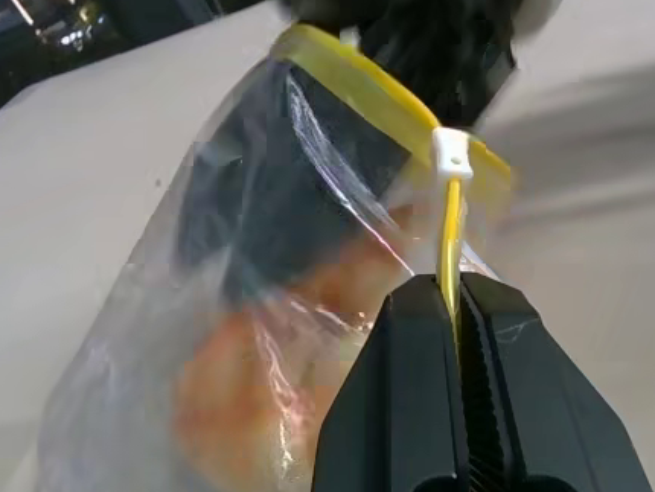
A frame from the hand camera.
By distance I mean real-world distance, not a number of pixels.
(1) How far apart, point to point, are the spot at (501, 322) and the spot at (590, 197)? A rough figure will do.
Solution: 148 mm
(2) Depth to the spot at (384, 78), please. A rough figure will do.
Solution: 120 mm
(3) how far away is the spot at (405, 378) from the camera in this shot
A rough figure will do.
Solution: 69 mm
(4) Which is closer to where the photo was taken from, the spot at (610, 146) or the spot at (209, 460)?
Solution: The spot at (209, 460)
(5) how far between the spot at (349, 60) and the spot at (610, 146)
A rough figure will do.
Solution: 140 mm
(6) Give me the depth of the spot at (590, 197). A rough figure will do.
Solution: 204 mm
